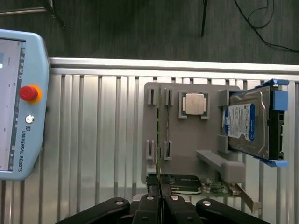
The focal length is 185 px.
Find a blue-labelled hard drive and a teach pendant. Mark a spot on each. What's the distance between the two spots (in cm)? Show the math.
Blue-labelled hard drive: pixel (247, 121), depth ~ 29.3 cm
Teach pendant: pixel (21, 102), depth ~ 35.9 cm
Offset across the image ~ 41.1 cm
Depth offset = 35.9 - 29.3 = 6.6 cm
Straight-line distance = sqrt(offset across the image**2 + depth offset**2) = sqrt(41.1**2 + 6.6**2) = 41.6 cm
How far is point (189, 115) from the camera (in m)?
0.391
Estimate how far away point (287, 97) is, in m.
0.244
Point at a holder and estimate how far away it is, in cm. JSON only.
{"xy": [186, 154], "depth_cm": 39.0}
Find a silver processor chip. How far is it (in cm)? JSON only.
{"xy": [194, 102], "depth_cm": 38.0}
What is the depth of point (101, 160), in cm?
39.4
